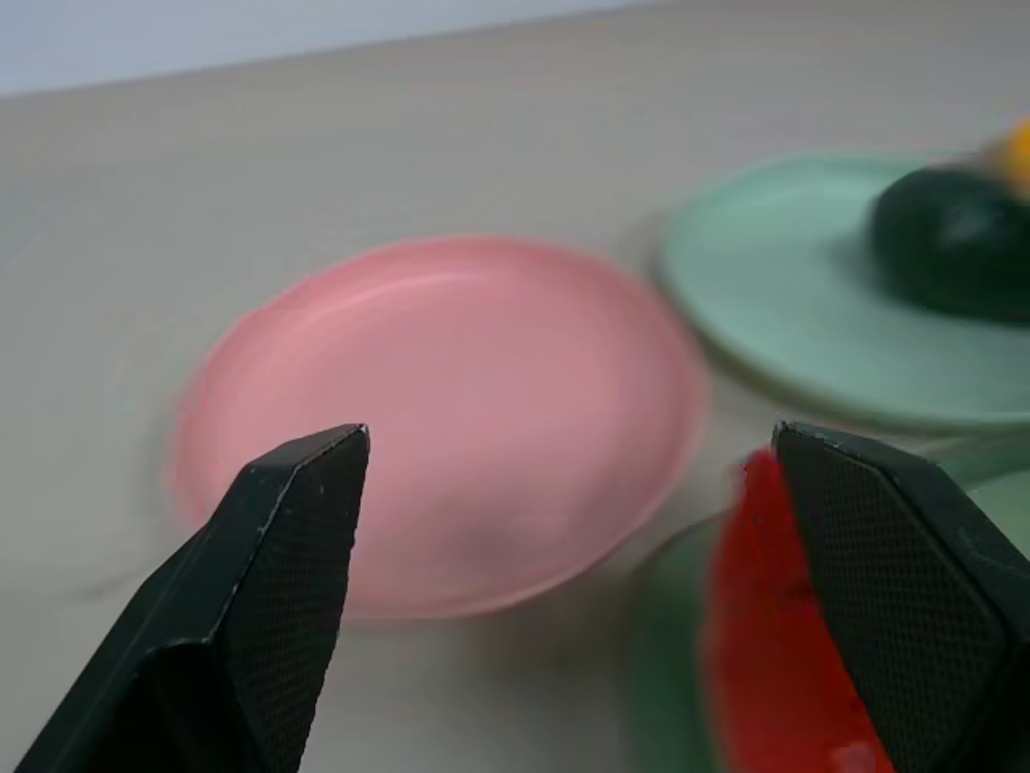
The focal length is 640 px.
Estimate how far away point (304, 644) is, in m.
0.07
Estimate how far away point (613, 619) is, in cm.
18.6
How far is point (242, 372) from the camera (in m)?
0.26
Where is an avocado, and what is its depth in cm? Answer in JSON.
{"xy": [950, 229], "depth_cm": 24.3}
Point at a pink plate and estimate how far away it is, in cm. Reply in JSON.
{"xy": [527, 390], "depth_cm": 25.8}
